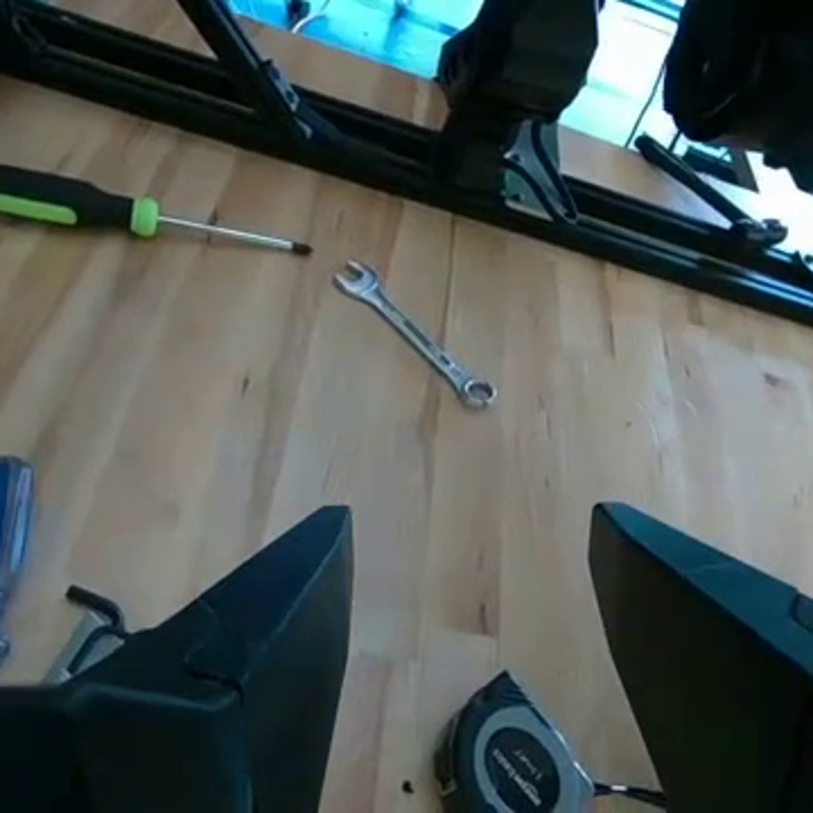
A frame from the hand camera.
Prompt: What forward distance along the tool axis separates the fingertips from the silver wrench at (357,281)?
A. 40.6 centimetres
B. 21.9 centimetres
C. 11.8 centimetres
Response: A.

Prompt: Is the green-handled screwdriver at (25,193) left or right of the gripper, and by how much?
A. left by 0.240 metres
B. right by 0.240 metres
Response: A.

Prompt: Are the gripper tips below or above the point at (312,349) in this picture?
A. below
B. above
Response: A.

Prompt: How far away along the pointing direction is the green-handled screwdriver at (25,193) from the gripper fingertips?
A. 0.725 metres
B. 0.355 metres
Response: B.

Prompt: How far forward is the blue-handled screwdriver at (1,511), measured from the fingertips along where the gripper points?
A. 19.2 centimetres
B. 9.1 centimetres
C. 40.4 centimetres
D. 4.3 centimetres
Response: A.

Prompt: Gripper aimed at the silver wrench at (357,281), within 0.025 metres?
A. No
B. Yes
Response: A.

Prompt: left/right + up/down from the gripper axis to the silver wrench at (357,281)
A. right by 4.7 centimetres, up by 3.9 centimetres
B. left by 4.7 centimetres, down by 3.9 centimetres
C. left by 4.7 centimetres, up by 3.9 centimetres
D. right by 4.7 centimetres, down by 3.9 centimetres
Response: B.

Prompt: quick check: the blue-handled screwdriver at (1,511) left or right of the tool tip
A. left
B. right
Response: A.

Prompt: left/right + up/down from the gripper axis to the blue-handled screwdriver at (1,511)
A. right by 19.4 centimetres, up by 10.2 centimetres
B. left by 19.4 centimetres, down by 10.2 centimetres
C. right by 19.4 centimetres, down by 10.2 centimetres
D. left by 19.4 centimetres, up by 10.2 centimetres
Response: B.

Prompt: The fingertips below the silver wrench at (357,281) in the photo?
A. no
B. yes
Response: B.

